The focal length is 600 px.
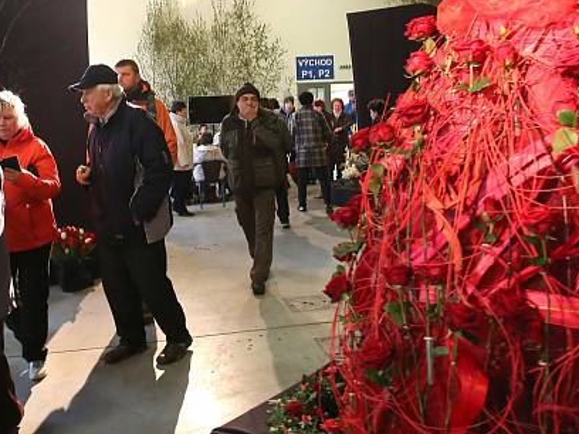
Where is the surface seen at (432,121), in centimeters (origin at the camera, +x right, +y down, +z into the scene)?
(36, -25, 159)

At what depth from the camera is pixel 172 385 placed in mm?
3015

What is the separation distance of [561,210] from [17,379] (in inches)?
112

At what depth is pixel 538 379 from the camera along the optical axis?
131cm

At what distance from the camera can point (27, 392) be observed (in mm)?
2962

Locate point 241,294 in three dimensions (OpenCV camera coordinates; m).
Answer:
(-0.36, 0.57, 4.47)

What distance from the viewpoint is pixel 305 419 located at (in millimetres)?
1957

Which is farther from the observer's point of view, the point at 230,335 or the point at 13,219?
the point at 230,335

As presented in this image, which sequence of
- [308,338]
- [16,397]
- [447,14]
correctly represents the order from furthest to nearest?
[308,338] > [16,397] > [447,14]

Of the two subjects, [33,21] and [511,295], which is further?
[33,21]

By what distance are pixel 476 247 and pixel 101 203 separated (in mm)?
2202

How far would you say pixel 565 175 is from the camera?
51.8 inches

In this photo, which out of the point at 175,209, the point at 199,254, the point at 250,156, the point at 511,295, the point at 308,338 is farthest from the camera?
the point at 175,209

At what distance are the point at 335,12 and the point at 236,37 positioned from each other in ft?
7.88

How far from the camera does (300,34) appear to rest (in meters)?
12.9

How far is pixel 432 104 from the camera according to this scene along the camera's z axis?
160cm

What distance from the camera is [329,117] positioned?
10111mm

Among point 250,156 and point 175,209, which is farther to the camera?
point 175,209

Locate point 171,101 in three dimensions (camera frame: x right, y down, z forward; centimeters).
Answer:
(-236, -229, 1170)

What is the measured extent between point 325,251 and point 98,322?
2420mm

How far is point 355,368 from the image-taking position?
164cm

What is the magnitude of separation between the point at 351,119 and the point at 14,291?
762cm

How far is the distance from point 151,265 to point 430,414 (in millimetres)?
1956
